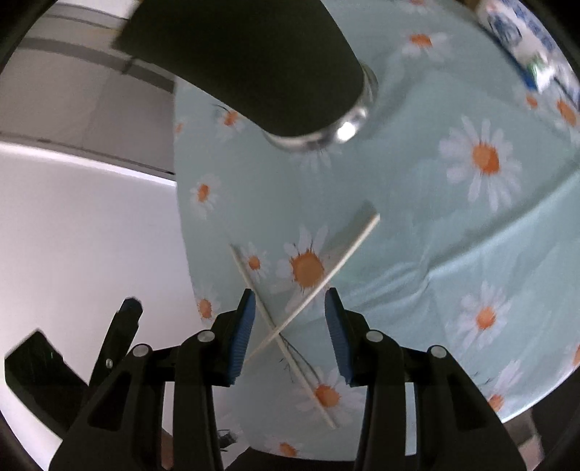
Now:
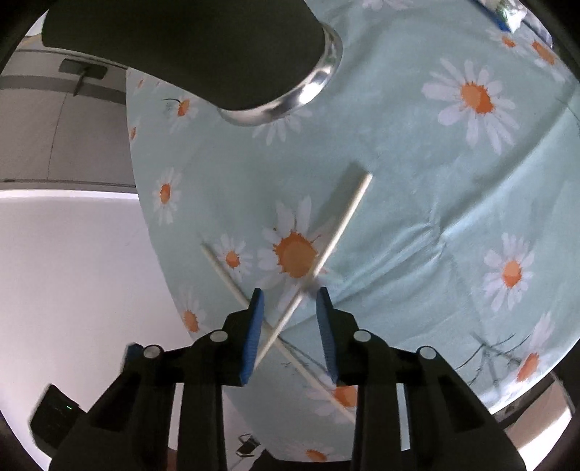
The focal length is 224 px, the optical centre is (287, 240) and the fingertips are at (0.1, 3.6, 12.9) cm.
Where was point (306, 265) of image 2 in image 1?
[314, 278]
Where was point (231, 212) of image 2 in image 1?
[260, 223]
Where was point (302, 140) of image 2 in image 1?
[330, 174]
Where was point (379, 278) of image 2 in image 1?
[371, 300]
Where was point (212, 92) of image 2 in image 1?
[260, 117]
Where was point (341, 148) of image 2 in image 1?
[360, 187]
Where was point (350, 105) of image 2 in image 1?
[375, 151]
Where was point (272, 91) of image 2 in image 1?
[311, 126]
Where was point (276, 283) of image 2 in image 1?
[286, 289]
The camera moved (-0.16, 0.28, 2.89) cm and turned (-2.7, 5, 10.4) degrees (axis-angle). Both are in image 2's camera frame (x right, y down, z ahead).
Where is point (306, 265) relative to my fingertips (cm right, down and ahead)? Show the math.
Same point in image 1: (314, 278)
Lens distortion: small
Corrected for the turn = (314, 278) rotated by (2.7, -5, -10.4) degrees = (300, 263)
Shift in x = 300 − 306 = -6 px, too small to triangulate
Estimated depth ≈ 13.3 cm
Right of the camera = (x − centre x) × depth / focal length = (306 − 287) × 13.3 / 224 = 1.1 cm
Down from the camera = (y − centre y) × depth / focal length = (265 − 240) × 13.3 / 224 = 1.5 cm
Offset = (right, down, depth) − fingertips = (1.1, 1.5, 13.3) − (0.1, 3.6, 12.9) = (1.0, -2.1, 0.4) cm
Between the fingers? no
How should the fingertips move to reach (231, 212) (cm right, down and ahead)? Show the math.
Same point in image 1: (260, 223)
Lens distortion: small
Corrected for the turn = (260, 223) rotated by (2.7, -5, -10.4) degrees = (236, 219)
Shift in y = 219 − 212 = 7 px, too small to triangulate
Estimated depth ≈ 16.0 cm
Right of the camera ≈ -4.2 cm
Down from the camera ≈ -2.1 cm
Offset = (right, down, depth) − fingertips = (-4.2, -2.1, 16.0) − (0.1, 3.6, 12.9) = (-4.3, -5.7, 3.1) cm
Between the fingers? no
